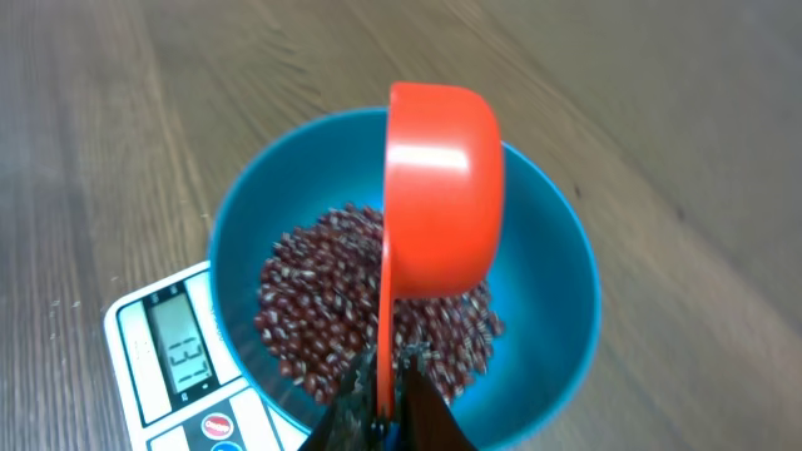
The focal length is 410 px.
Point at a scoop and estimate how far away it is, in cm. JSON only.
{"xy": [444, 152], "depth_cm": 9.3}
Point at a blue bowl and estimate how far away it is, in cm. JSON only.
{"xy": [316, 171], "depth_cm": 22.2}
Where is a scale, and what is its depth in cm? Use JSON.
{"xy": [196, 409], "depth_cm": 20.1}
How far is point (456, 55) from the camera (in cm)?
43.8
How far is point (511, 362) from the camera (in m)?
0.202
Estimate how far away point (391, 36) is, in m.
0.437
